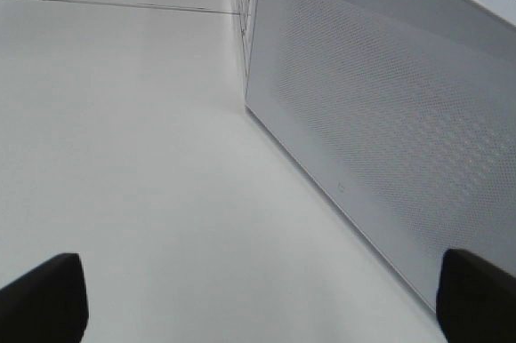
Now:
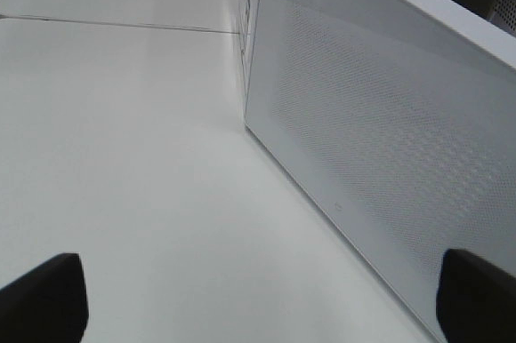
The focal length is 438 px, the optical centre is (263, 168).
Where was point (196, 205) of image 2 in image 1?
[197, 187]
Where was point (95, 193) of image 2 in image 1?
[95, 174]
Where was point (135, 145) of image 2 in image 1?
[135, 126]
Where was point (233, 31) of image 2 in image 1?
[233, 11]
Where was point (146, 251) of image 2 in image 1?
[147, 232]
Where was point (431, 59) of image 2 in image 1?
[440, 34]
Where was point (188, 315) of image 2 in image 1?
[190, 295]
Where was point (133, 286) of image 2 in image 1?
[135, 266]
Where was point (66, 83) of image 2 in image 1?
[63, 64]
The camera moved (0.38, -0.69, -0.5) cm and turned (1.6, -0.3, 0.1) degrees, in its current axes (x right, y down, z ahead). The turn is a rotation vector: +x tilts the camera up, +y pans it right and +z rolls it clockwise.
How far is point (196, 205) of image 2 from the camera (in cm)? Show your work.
Same point in image 1: (197, 187)
Lens distortion: small
Without the rotation = (197, 187) rotated by (-1.6, 0.3, -0.1) degrees = (199, 199)
Disparity in y = 199 − 205 = -6 px, too small to triangulate
Estimated depth ≈ 46.9 cm
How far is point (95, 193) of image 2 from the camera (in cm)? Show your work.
Same point in image 1: (95, 174)
Lens distortion: small
Without the rotation = (95, 174) rotated by (-1.6, 0.3, -0.1) degrees = (98, 187)
Disparity in y = 187 − 193 = -6 px, too small to triangulate
Estimated depth ≈ 46.6 cm
